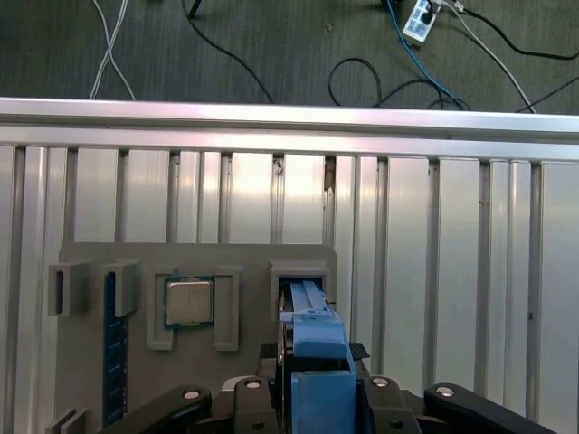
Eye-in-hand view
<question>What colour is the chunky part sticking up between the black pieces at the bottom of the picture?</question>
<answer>Light blue</answer>
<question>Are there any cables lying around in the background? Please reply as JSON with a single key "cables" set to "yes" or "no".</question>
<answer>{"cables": "yes"}</answer>
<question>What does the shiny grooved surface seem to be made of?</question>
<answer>Metal, probably aluminium</answer>
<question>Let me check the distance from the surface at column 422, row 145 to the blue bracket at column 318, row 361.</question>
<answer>208mm.</answer>
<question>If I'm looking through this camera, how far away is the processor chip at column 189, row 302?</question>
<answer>256mm.</answer>
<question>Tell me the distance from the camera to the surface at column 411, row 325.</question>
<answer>274mm.</answer>
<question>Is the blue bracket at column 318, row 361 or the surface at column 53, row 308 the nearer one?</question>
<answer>The blue bracket at column 318, row 361.</answer>
